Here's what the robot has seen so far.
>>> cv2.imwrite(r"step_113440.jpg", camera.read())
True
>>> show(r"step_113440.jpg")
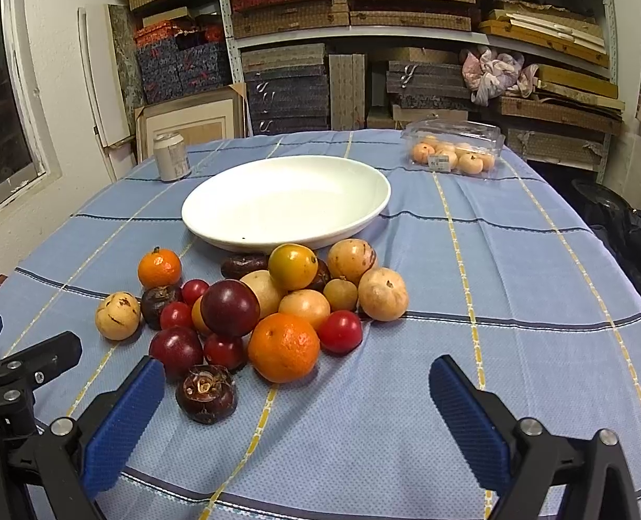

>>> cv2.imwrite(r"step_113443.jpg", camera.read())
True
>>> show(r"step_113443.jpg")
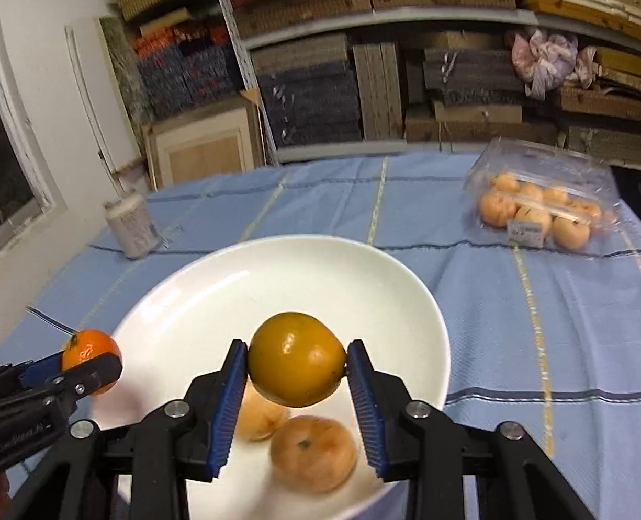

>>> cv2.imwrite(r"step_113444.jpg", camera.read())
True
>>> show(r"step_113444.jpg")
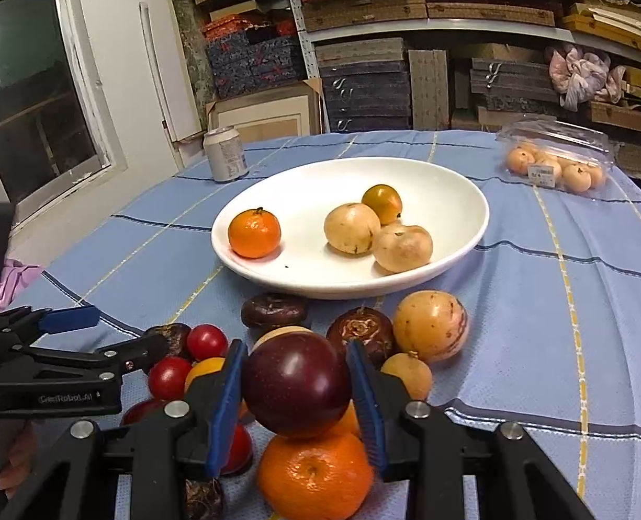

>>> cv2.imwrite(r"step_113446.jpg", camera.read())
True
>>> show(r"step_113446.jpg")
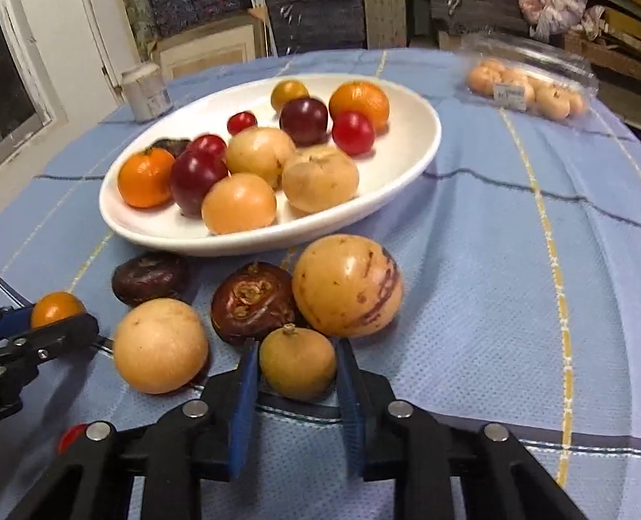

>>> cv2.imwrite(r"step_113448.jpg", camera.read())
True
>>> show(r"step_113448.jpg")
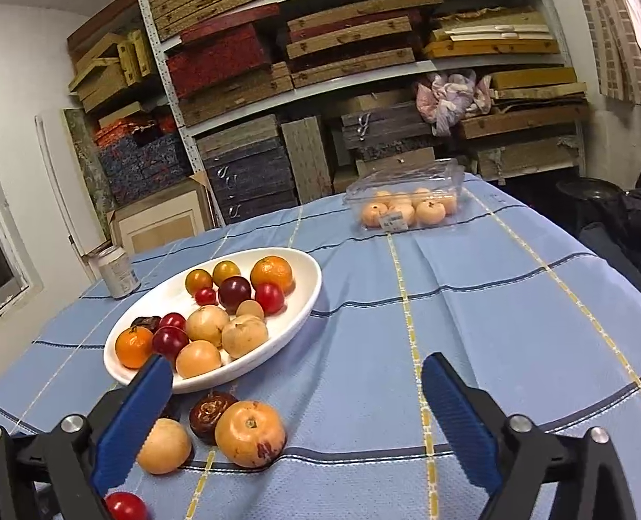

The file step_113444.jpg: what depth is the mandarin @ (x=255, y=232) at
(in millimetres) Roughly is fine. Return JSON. {"value_mm": 268}
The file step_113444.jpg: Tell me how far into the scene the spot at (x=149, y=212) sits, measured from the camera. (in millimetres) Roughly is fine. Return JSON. {"value_mm": 469}
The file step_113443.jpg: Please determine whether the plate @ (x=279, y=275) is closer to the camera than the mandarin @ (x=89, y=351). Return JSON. {"value": false}
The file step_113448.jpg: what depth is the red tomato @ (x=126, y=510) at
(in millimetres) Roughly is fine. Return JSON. {"value_mm": 127}
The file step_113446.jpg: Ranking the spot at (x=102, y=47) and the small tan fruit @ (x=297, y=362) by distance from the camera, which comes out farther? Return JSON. {"value": "spot at (x=102, y=47)"}
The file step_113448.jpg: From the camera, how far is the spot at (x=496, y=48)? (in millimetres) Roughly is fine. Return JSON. {"value_mm": 1004}
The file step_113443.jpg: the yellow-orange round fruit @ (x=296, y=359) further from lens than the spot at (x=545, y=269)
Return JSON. {"value": false}
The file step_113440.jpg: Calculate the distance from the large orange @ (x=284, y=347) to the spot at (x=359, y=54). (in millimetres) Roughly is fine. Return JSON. {"value_mm": 1449}
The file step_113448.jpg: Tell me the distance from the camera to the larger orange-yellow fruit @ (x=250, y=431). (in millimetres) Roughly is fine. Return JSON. {"value_mm": 174}
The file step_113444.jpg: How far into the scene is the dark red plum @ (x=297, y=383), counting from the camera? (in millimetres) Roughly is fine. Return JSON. {"value_mm": 97}
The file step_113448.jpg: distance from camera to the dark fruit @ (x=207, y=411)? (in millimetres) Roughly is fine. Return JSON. {"value_mm": 208}
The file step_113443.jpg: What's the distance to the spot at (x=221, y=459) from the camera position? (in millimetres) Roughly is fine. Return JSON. {"value_mm": 66}
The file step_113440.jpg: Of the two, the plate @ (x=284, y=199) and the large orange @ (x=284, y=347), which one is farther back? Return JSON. {"value": "plate"}
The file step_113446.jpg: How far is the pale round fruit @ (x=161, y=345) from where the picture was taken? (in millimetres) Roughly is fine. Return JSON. {"value_mm": 116}
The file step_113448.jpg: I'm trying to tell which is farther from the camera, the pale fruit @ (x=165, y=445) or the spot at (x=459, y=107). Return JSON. {"value": "spot at (x=459, y=107)"}
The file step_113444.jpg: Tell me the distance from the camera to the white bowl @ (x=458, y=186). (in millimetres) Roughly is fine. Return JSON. {"value_mm": 308}
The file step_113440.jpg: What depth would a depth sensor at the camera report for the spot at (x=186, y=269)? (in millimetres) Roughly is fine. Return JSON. {"value_mm": 334}
